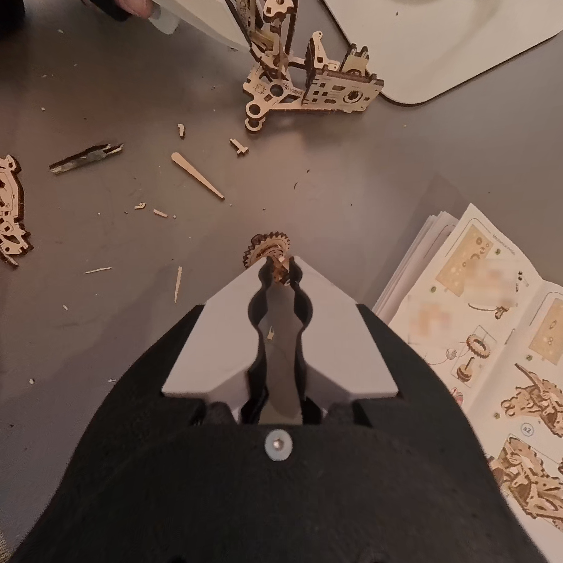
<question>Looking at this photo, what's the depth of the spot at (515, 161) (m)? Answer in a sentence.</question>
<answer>The depth is 0.178 m.</answer>
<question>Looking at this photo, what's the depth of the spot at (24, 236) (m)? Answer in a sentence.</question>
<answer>The depth is 0.181 m.</answer>
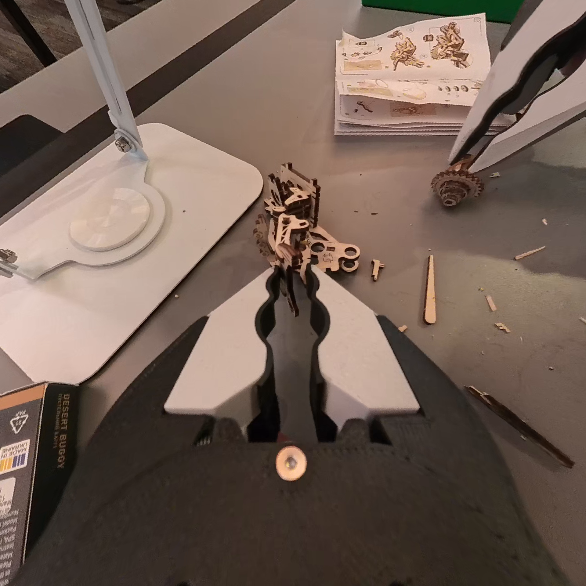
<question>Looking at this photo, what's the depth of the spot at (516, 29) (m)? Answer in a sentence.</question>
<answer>The depth is 0.150 m.</answer>
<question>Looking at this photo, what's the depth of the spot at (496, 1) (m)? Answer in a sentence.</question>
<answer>The depth is 0.297 m.</answer>
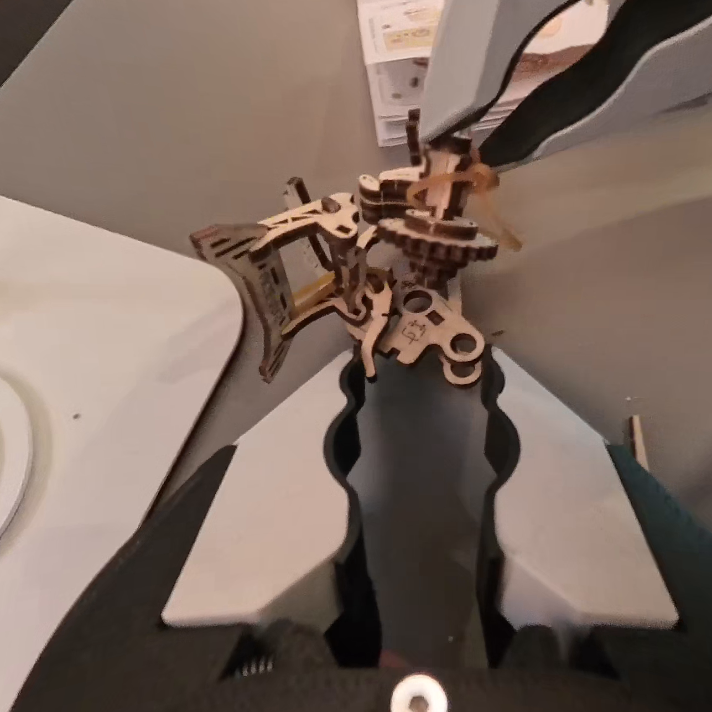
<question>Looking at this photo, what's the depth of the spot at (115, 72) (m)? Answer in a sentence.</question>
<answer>The depth is 0.258 m.</answer>
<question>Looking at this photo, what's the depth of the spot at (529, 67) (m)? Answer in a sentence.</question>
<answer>The depth is 0.191 m.</answer>
